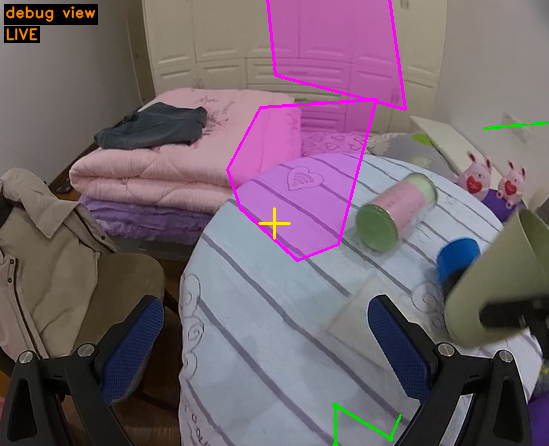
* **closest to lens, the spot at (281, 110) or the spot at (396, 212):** The spot at (396, 212)
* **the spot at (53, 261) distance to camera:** 460 millimeters
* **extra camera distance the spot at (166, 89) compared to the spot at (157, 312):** 1627 millimeters
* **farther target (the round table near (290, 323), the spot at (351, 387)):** The round table near (290, 323)
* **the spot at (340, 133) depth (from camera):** 1519 millimeters
